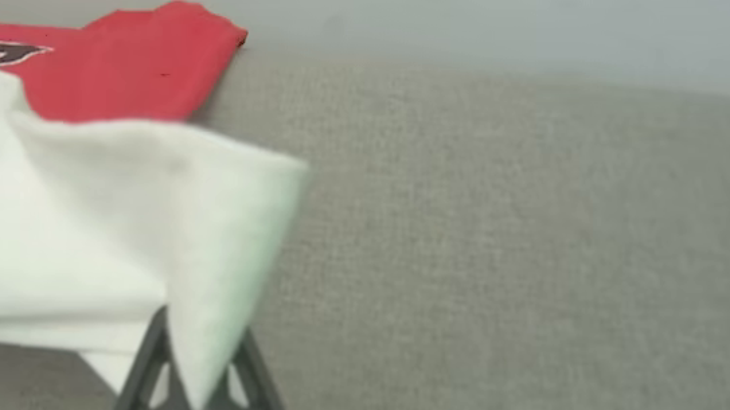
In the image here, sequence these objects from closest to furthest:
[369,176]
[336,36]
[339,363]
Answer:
[339,363]
[369,176]
[336,36]

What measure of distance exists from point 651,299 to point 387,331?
0.092 meters

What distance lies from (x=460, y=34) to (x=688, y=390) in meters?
0.345

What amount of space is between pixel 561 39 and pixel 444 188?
0.289 metres

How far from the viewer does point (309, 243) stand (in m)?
0.238

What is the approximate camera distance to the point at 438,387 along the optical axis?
8.09 inches

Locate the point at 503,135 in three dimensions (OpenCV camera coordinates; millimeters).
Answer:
(56, -28, 306)

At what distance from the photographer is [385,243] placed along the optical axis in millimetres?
244

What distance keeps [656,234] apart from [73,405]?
0.711 ft

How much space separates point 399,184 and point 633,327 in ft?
0.306

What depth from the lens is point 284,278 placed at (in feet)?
0.736

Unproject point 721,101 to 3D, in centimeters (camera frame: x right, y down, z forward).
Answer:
(16.3, -4.7, 36.5)

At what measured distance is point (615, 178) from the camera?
0.294m

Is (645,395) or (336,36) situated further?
(336,36)

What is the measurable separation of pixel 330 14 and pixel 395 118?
23.1 cm

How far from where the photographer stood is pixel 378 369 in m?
0.206

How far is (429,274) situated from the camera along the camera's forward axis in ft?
0.779

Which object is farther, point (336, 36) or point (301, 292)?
point (336, 36)

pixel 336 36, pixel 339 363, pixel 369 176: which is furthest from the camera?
pixel 336 36

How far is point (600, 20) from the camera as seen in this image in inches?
20.09

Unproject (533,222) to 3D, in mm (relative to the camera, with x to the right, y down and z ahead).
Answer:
(60, 7, 266)

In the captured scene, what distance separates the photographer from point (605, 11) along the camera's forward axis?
505 millimetres
